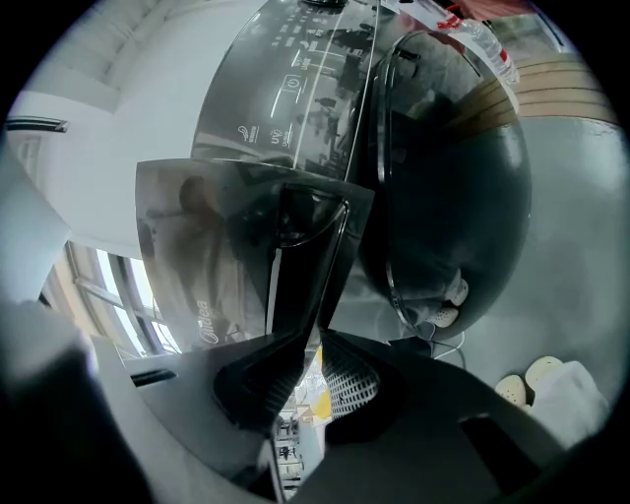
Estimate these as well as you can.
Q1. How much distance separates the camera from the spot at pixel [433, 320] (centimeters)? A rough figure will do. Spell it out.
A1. Thirty centimetres

